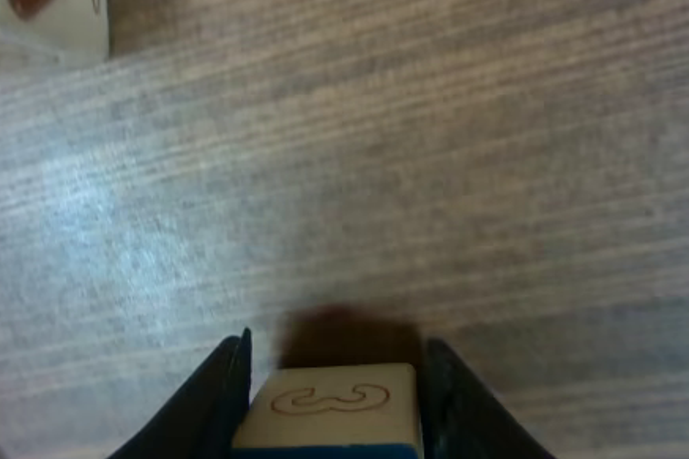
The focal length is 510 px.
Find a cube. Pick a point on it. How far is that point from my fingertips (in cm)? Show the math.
Where the fingertips would meet: pixel (336, 364), depth: about 9.5 cm
Cube: pixel (336, 414), depth: about 7.9 cm
Forward = object depth - fingertip depth = 7.9 - 9.5 = -1.6 cm
Right of the fingertips: about 0.0 cm
Down from the fingertips: about 0.2 cm
Straight-line distance = sqrt(forward^2 + right^2 + down^2) = sqrt((-1.6)^2 + 0.0^2 + 0.2^2) = 1.6 cm
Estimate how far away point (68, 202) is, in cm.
11.1
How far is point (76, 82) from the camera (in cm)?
11.0
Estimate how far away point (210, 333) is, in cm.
10.6
